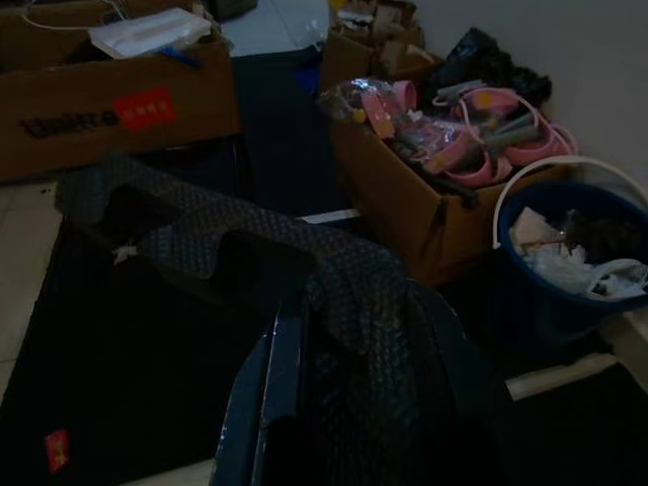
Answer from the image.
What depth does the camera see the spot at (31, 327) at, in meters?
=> It's about 1.002 meters away.
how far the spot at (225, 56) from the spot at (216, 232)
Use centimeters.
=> That's roughly 73.1 centimeters.
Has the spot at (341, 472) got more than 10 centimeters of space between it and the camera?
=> no
